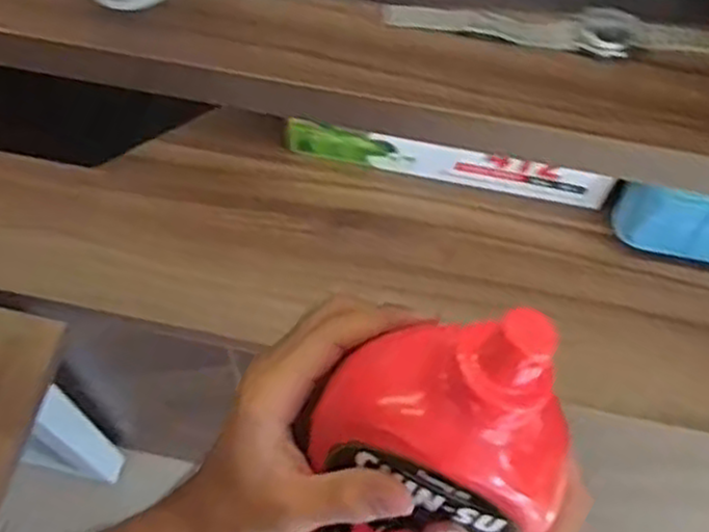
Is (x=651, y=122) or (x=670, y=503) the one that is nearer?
(x=651, y=122)

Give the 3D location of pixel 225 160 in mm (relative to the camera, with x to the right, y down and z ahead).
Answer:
(-147, -120, 903)

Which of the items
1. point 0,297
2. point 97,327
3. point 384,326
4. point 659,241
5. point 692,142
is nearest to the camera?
point 384,326

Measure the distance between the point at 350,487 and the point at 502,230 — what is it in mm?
590

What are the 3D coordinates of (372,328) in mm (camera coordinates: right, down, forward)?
(8, 26, 338)

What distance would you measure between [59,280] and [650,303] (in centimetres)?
65.5

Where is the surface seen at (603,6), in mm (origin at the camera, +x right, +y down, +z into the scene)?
(139, -145, 447)

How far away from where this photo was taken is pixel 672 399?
86.3 cm

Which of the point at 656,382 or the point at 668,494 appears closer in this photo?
the point at 656,382

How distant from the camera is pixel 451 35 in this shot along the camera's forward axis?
44.6cm

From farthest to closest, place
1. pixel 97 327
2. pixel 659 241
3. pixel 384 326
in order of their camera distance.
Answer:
pixel 97 327 → pixel 659 241 → pixel 384 326

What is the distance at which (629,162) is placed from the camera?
44.9 centimetres

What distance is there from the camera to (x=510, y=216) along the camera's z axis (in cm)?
87.7

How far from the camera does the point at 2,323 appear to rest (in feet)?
2.560

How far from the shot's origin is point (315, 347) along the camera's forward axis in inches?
13.41

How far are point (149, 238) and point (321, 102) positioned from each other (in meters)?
0.525

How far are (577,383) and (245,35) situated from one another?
22.93 inches

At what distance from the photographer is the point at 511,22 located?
0.444m

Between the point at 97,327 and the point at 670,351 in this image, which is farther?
the point at 97,327

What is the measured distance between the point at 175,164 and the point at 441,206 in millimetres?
304

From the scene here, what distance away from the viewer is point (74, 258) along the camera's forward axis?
3.025 feet

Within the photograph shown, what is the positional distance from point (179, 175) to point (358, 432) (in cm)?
64.1

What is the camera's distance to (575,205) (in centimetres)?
87.7
